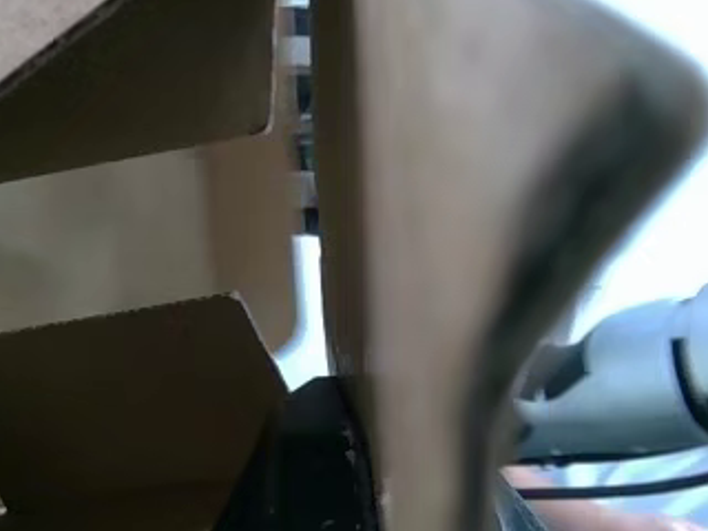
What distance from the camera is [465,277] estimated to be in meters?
0.059

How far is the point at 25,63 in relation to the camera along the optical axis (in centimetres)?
5.1

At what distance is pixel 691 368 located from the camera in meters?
0.345

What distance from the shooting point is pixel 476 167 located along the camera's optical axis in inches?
2.33

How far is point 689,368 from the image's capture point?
34.5 centimetres

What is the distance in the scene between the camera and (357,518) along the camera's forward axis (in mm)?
68

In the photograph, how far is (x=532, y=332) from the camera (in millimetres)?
56

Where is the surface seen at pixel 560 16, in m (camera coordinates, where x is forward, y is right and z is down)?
(0.057, 0.013, -0.015)

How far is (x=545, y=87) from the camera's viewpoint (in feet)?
0.179

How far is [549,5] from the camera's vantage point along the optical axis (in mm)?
58
